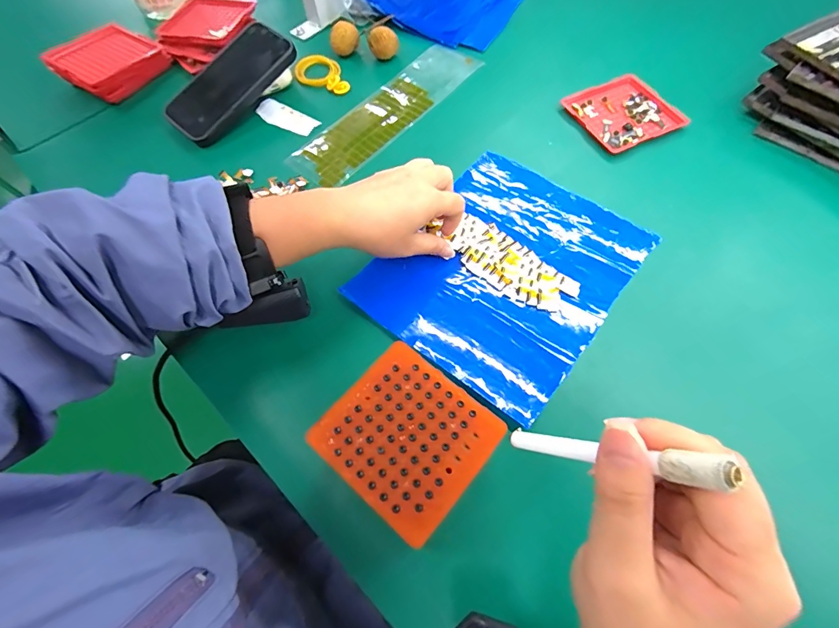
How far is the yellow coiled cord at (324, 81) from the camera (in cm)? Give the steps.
Edge pixels: (294, 67), (350, 85)
Actual size ≈ 7.3 cm
Apparent size = √((350 - 294)² + (85 - 67)²) = 59 px
Focal length ≈ 410 px
Depth = focal length · actual size / apparent size = 410 · 7.3 / 59 = 50.7 cm
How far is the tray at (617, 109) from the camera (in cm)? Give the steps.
Edge pixels: (560, 101), (689, 122)
Actual size ≈ 14.7 cm
Apparent size = √((689 - 560)² + (122 - 101)²) = 131 px
Depth = focal length · actual size / apparent size = 410 · 14.7 / 131 = 46.0 cm
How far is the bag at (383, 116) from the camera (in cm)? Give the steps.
Edge pixels: (306, 177), (465, 54)
Actual size ≈ 23.4 cm
Apparent size = √((465 - 306)² + (177 - 54)²) = 201 px
Depth = focal length · actual size / apparent size = 410 · 23.4 / 201 = 47.7 cm
